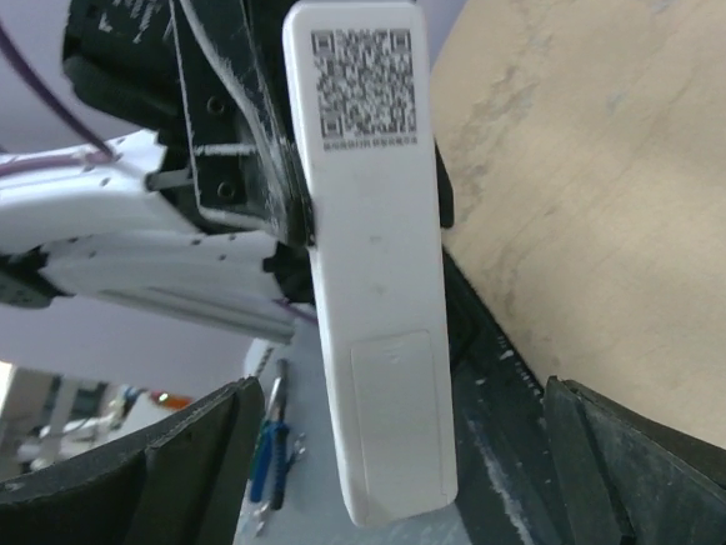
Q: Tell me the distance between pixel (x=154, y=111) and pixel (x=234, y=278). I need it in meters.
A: 0.191 meters
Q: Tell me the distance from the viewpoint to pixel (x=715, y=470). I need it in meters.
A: 0.071 meters
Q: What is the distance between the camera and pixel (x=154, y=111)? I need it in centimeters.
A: 28.5 centimeters
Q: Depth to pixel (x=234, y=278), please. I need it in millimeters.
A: 455 millimeters
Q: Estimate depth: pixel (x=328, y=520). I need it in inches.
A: 22.4 inches
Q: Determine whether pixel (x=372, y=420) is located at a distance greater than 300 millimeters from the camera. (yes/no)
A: no
